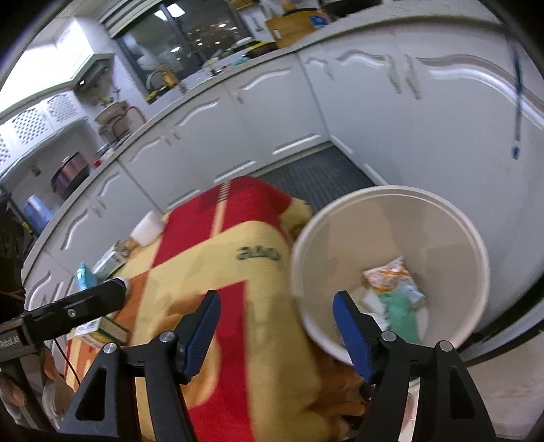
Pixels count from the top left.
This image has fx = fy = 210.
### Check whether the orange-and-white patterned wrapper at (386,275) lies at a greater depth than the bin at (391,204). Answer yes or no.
yes

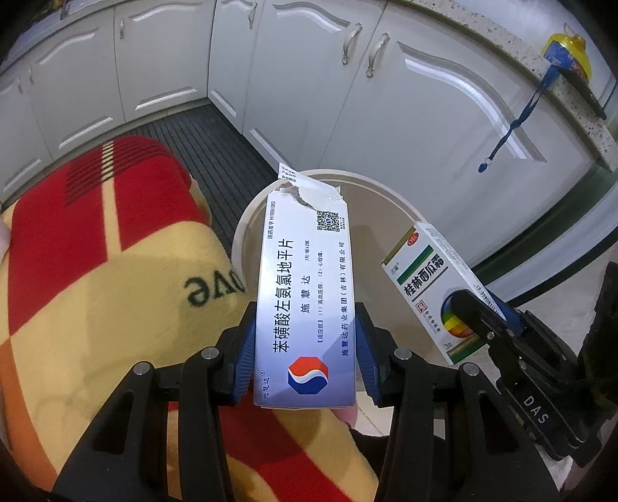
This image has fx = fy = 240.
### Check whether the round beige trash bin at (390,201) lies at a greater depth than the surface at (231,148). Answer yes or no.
no

